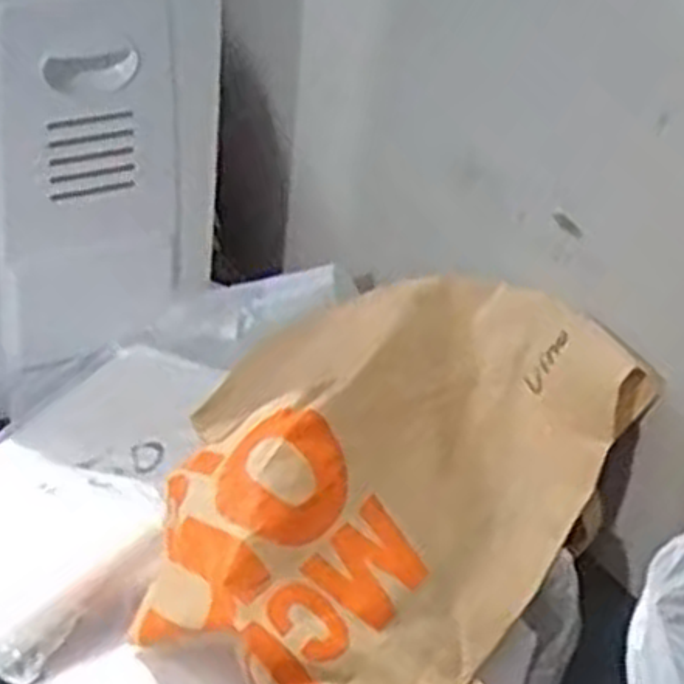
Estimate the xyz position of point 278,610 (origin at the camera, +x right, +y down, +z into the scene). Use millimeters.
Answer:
(-37, 156, 660)

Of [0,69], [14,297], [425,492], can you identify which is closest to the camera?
[425,492]

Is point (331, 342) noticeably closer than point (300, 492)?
No

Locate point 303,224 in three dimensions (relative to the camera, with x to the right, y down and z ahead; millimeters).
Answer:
(-38, -111, 1105)

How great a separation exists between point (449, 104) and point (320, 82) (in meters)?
0.148

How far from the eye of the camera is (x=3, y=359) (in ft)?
3.209

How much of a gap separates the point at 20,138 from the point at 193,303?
0.723 ft

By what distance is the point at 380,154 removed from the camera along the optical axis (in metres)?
1.015

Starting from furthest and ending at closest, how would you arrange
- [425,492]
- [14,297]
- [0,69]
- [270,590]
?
[14,297], [0,69], [425,492], [270,590]

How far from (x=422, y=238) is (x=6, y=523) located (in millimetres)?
429

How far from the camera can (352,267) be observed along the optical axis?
1.041m

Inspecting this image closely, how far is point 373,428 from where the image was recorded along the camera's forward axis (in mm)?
764

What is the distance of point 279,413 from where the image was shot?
2.408 feet

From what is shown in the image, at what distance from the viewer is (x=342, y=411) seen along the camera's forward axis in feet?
2.475

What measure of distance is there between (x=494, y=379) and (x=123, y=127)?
36.9 centimetres

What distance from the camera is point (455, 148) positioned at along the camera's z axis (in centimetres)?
98.0

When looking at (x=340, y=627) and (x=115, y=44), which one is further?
(x=115, y=44)

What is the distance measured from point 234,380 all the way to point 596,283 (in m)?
0.267

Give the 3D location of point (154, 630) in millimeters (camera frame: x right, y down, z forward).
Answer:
(-113, 174, 677)

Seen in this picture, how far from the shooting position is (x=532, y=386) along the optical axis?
832 millimetres

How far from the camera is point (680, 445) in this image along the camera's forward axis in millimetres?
768

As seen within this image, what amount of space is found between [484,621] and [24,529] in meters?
0.338

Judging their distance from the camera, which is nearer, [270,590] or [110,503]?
[270,590]
